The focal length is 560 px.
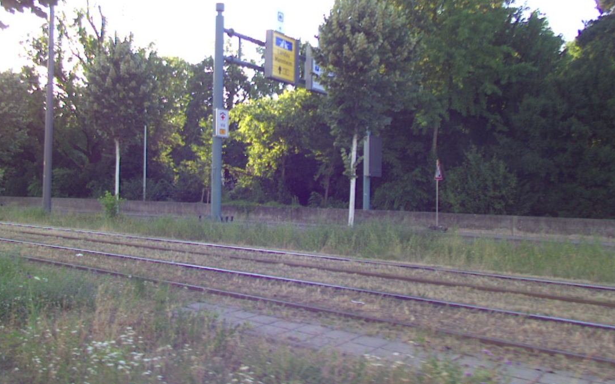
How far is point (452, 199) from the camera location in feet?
82.9

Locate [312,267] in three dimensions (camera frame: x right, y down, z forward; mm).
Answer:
(55, 1309, 10222)

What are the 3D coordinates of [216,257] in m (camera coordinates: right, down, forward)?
(-1.83, 1.27, 11.19)

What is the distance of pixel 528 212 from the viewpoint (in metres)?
25.2

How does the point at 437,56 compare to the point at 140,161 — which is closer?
the point at 437,56

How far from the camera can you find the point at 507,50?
26.2 m

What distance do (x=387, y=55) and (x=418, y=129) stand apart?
13055 millimetres

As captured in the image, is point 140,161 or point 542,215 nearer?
point 542,215

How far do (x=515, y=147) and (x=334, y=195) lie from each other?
11566mm

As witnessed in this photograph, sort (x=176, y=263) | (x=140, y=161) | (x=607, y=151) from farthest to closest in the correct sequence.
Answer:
1. (x=140, y=161)
2. (x=607, y=151)
3. (x=176, y=263)

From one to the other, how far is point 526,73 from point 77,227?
20870 millimetres

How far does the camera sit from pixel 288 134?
32159 mm

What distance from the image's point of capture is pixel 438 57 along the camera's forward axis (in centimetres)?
2714

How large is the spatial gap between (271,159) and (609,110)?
16.5 meters

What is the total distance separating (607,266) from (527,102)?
19.7 meters

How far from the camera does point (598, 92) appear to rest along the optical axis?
24.0 m

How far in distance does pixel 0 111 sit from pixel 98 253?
19945mm

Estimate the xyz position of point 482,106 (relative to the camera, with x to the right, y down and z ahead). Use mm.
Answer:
(8011, -3895, 27425)

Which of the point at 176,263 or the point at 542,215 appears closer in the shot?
the point at 176,263

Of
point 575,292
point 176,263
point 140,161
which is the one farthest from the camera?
point 140,161

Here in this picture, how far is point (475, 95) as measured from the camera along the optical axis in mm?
28047

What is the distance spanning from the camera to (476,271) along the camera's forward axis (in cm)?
1057

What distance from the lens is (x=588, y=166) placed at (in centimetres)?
2412
